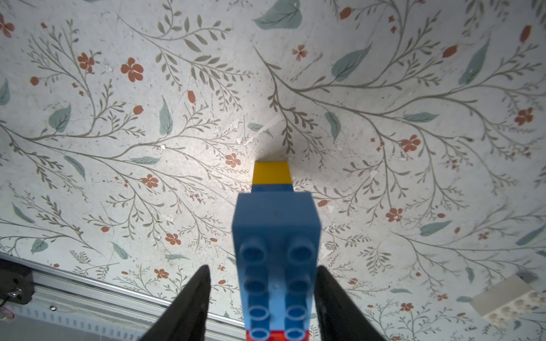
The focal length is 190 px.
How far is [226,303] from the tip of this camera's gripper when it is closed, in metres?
0.231

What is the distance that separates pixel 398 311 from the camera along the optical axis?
0.278 meters

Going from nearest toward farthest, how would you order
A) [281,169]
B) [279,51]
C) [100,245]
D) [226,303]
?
[279,51] → [281,169] → [100,245] → [226,303]

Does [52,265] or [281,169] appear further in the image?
[52,265]

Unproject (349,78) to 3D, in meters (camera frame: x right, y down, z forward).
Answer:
(0.068, -0.067, 0.153)

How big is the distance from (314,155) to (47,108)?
9.46 inches

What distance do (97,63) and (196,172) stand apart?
0.367 feet

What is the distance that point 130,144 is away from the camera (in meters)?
0.179

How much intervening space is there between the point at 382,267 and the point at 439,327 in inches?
6.61

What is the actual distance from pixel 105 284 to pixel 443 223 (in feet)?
1.412

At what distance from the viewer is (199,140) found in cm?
17.7

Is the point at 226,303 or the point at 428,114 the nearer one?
the point at 428,114

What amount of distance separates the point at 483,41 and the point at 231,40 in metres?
0.188

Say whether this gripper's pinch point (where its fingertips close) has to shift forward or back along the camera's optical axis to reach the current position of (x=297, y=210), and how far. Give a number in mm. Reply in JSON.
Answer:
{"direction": "back", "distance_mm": 25}

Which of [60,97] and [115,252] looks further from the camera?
[115,252]

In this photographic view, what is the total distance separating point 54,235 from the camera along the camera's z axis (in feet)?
0.746

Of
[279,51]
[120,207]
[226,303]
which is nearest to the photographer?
[279,51]

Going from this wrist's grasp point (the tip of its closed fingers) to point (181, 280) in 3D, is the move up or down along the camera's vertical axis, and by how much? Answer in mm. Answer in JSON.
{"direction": "down", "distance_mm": 92}

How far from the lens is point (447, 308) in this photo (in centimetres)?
27.2

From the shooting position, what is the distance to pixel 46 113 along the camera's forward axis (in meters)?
0.169

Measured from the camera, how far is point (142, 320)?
11.59 inches

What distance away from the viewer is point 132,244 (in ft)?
0.761

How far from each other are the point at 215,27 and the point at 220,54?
0.016 metres

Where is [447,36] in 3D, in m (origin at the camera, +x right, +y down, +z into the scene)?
(0.135, -0.090, 0.141)

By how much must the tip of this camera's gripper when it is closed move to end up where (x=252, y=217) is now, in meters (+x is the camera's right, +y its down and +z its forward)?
(-0.005, -0.034, -0.029)

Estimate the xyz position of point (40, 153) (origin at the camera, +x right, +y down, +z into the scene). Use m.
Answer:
(-0.217, -0.012, 0.185)

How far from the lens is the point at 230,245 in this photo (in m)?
0.229
